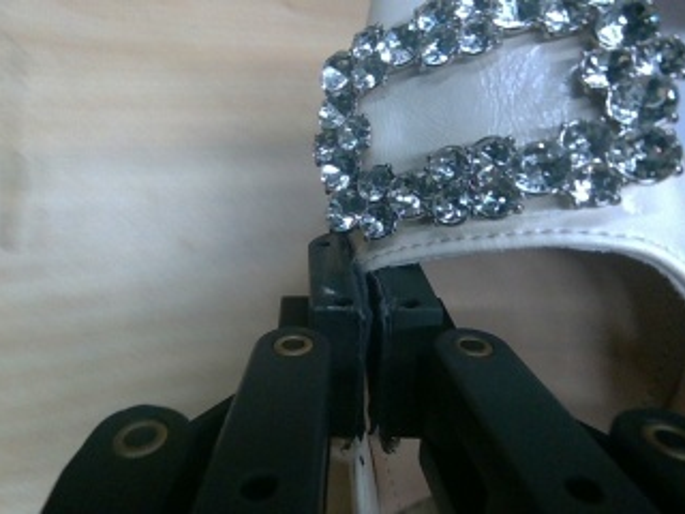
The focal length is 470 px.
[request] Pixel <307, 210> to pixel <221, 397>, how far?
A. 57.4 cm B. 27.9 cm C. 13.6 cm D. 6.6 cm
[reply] D
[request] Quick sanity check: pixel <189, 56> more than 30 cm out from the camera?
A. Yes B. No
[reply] B
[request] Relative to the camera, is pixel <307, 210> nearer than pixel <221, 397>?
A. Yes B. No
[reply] B
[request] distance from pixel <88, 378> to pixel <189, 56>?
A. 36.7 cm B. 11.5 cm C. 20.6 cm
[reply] B
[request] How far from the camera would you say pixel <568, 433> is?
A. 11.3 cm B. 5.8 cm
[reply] B
